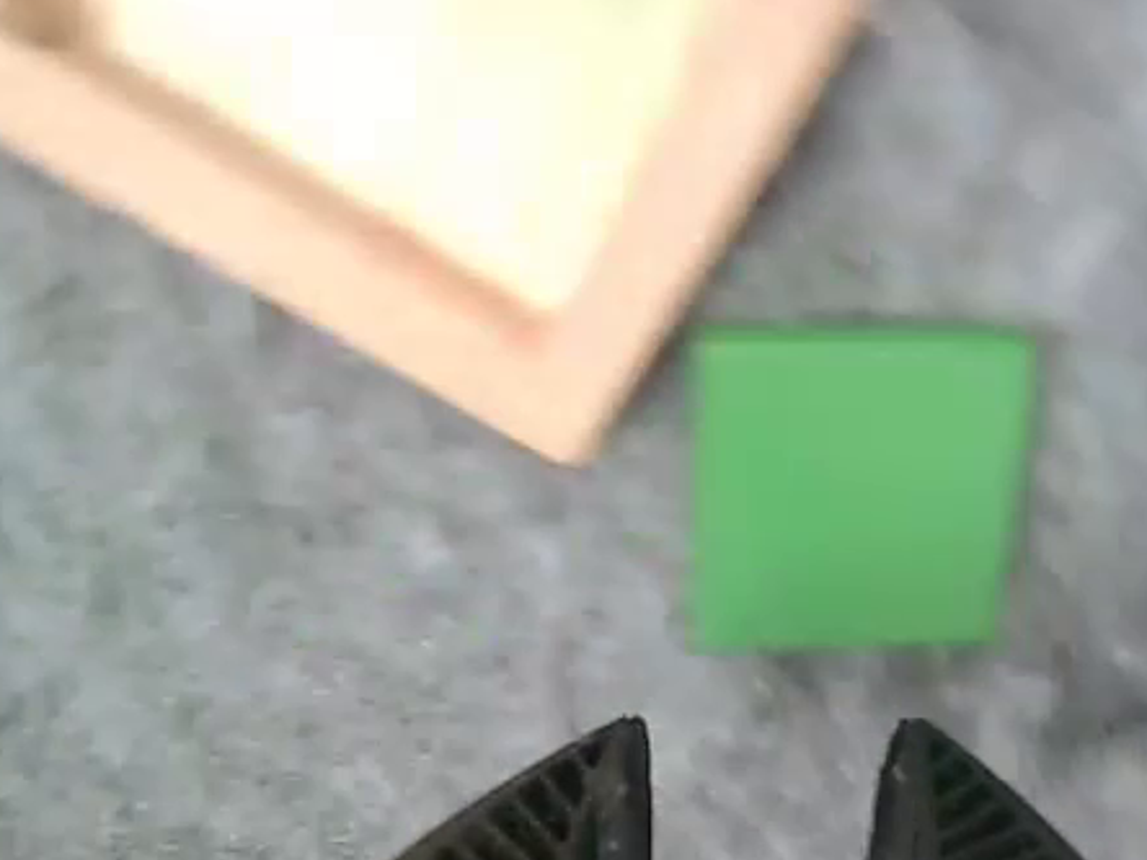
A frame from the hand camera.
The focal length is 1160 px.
Q: Depth reading at the green square, in centimetres? Round it. Leave out the unit.
A: 13
Q: I'm wondering whether the green square is less wide than 7.9cm. Write 1 for yes and 0 for no.
A: 1
